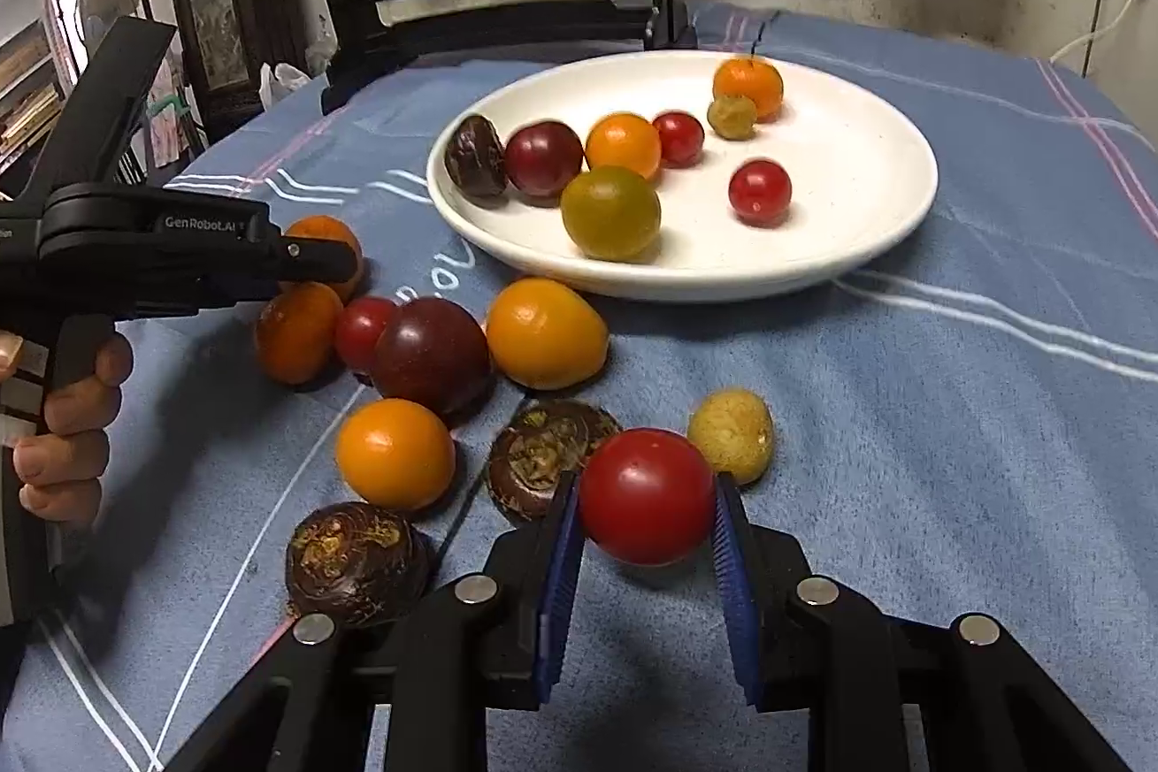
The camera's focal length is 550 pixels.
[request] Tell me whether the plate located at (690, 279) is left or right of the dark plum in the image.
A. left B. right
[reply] B
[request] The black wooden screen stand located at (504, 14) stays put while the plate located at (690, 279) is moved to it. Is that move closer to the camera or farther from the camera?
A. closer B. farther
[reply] B
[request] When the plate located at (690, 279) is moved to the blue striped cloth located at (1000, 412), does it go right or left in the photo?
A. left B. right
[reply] B
